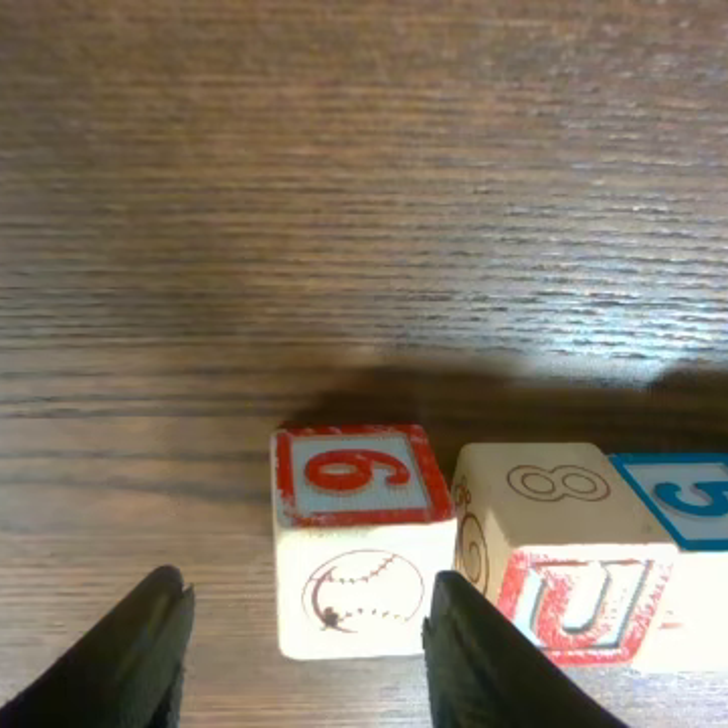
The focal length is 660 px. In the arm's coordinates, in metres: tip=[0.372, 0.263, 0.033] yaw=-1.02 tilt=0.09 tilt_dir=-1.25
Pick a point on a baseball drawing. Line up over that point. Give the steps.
Baseball drawing: at (365, 589)
Spot straight below the gripper: (297, 553)
Offset right in the image ≈ 0.011 m
Offset up in the image ≈ -0.008 m
Image right, in the arm's axes = (cos(yaw), sin(yaw)) = (cos(-1.02), sin(-1.02)) = (0.523, -0.852)
Image up, in the arm's axes = (-sin(yaw), cos(yaw)) = (0.852, 0.523)
Move = offset right · image right + offset up · image up = 0.011 · (0.523, -0.852) + (-0.008) · (0.852, 0.523) = (-0.001, -0.014) m
New position = tip + move = (0.372, 0.263) + (-0.001, -0.014) = (0.371, 0.249) m
Length of the move = √((-0.001)² + (-0.014)²) = 0.014 m
Lined up to begin with (within 0.02 m)? 0.014 < 0.02, so yes
